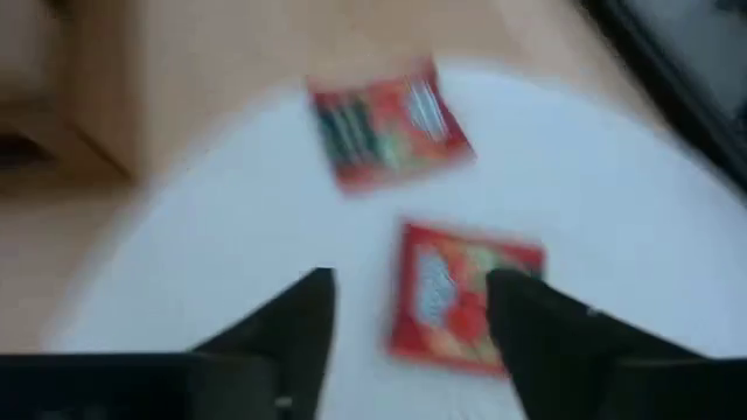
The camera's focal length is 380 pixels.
Forward distance along the gripper's pointing direction, fingertips to the red square tea sachet at 439,334?
Answer: 44 mm
Operator here: in the gripper camera, should I jog up or down to aim at the red square tea sachet at 439,334?
Answer: down
Tell me whether the red square tea sachet at 439,334 is left or right of the end effector.
Answer: right
